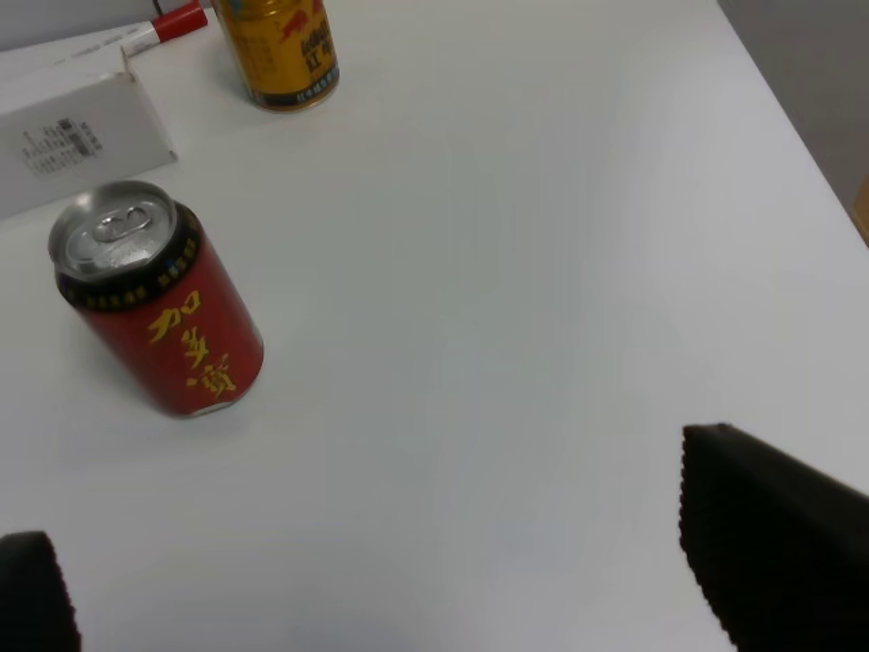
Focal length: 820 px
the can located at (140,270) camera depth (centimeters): 33.7
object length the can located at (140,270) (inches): 4.8
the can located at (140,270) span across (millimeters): 62
